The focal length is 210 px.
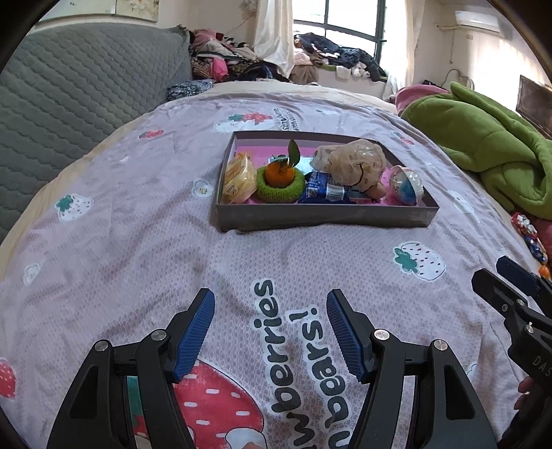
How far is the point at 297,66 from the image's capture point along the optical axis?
1908 mm

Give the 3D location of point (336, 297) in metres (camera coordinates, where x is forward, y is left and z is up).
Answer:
(0.108, -0.034, -0.033)

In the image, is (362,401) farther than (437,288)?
No

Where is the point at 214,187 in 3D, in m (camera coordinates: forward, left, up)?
(0.283, 0.080, 0.069)

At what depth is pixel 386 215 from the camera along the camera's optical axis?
0.236 m

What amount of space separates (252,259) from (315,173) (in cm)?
14.9

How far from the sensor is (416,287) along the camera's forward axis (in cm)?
17.3

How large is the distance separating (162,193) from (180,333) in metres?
0.240

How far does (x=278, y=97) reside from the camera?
0.699 meters

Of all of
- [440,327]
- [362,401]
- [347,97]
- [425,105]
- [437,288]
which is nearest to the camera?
[362,401]

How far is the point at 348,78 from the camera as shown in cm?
207.8

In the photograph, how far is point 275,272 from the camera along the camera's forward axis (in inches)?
7.65

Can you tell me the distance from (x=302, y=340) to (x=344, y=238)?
0.123 meters

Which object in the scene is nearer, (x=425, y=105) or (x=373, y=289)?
(x=373, y=289)

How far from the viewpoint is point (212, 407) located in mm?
106

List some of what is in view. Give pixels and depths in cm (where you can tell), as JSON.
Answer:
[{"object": "grey quilted headboard", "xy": [68, 86]}, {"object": "shallow grey box", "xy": [321, 215], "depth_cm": 23.0}, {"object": "blue packet", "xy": [324, 188], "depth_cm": 24.9}, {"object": "green ring", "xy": [279, 195]}, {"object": "blue-white ball", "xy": [407, 185], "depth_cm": 24.8}, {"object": "green blanket", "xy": [483, 138]}]

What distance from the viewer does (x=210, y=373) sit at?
0.126 meters

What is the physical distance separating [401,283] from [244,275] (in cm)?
15.3
